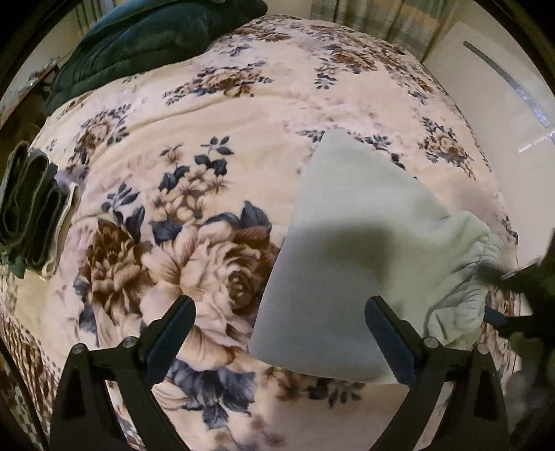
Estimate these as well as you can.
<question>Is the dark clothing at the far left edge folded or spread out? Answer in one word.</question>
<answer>Folded</answer>
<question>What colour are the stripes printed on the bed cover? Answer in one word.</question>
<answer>Floral</answer>
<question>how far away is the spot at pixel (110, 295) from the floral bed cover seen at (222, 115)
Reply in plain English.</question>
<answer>The straight-line distance between the floral bed cover seen at (222, 115) and the spot at pixel (110, 295) is 13.2 inches.</answer>
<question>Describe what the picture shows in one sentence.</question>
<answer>A pale grey-green garment lies partly folded on a bed with a flower-patterned cover, with dark gripper fingers in the foreground and other clothes around the edges.</answer>
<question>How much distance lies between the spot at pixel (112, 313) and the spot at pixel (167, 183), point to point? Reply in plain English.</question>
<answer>The distance of the spot at pixel (112, 313) from the spot at pixel (167, 183) is about 7.7 inches.</answer>
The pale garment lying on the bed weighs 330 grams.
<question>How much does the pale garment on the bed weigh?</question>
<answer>330 grams</answer>
